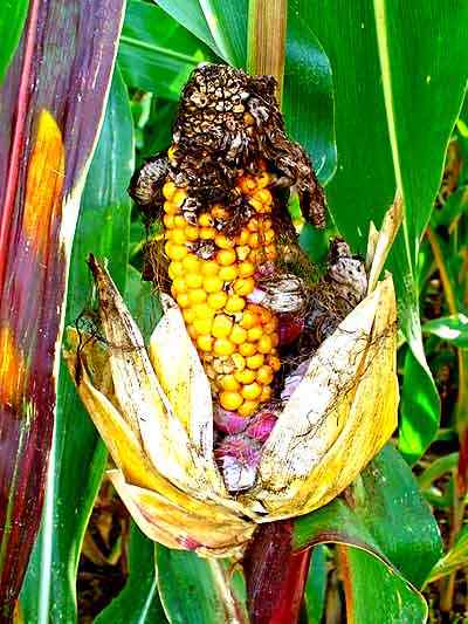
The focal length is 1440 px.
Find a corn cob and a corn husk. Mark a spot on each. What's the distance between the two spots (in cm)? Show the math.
Corn cob: at (226, 294), depth ≈ 56.5 cm
Corn husk: at (181, 416), depth ≈ 56.7 cm
Offset across the image ≈ 5.1 cm
Depth offset = 56.7 - 56.5 = 0.2 cm
Distance = √(offset across the image² + depth offset²) = √(5.1² + 0.2²) = 5.1 cm
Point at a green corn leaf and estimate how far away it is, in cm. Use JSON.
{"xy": [73, 419], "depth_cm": 70.7}
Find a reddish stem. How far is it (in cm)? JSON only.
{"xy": [275, 575], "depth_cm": 62.8}
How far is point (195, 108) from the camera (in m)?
0.54
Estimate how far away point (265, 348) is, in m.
0.58
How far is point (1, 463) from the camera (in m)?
0.54
